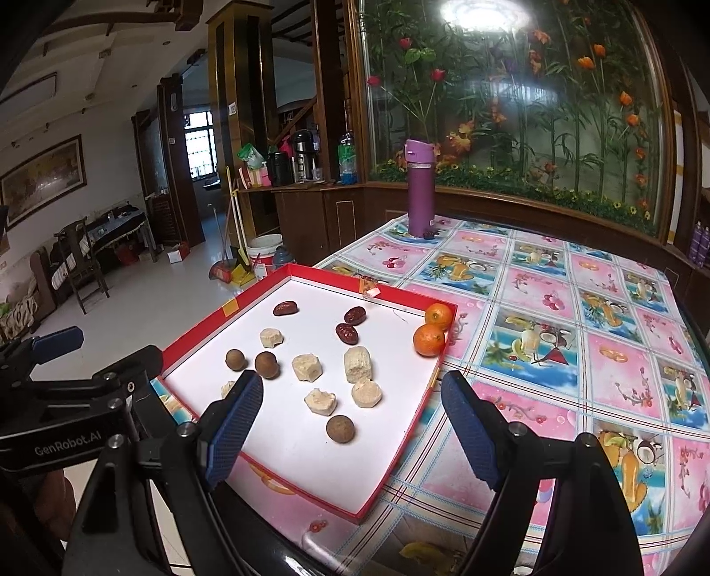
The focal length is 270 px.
farther object (pixel column 471, row 481 | pixel column 364, row 169)	pixel column 364, row 169
farther object (the red tray located at column 306, row 481 | pixel column 267, row 108)	pixel column 267, row 108
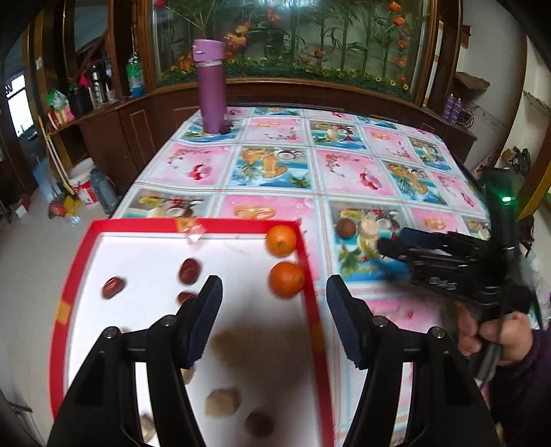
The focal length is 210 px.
farther object (the red-rimmed white tray located at column 309, row 286 | the purple bottle located at column 210, row 86)	purple bottle
farther object (pixel column 208, row 346 | pixel column 279, row 401)	pixel column 208, row 346
